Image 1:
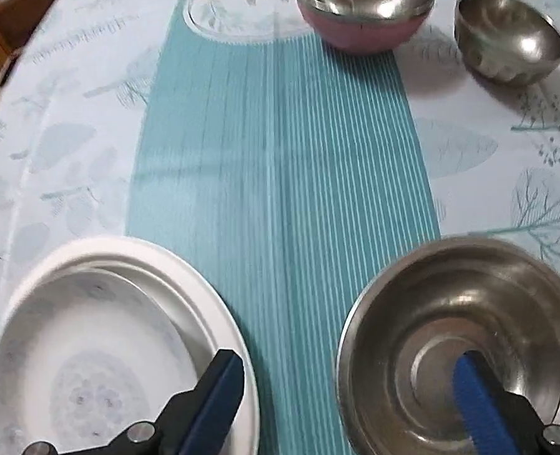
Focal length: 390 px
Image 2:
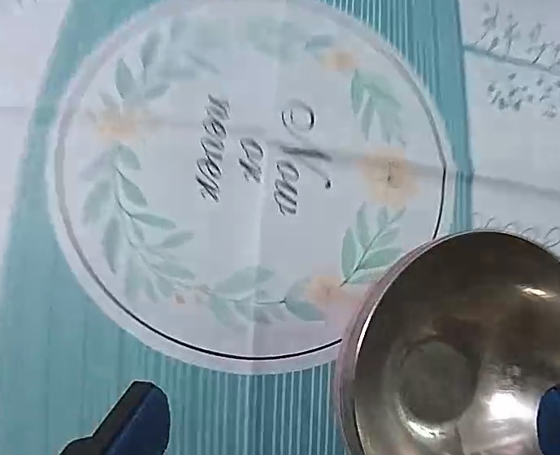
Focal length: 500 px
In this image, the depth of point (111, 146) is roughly 21.7 cm.
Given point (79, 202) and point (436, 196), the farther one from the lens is point (436, 196).
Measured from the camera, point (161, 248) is 21.2 cm away.
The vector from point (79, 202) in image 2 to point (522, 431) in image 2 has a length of 21.2 cm.
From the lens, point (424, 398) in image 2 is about 17.9 cm away.
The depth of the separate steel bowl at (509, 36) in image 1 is 28.2 cm.
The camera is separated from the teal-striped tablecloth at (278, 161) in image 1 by 28.5 cm.
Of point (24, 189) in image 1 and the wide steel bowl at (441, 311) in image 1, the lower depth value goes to the wide steel bowl at (441, 311) in image 1.
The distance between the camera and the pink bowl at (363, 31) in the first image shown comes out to 27.0 cm.
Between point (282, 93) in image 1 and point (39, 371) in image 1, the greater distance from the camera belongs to point (282, 93) in image 1.
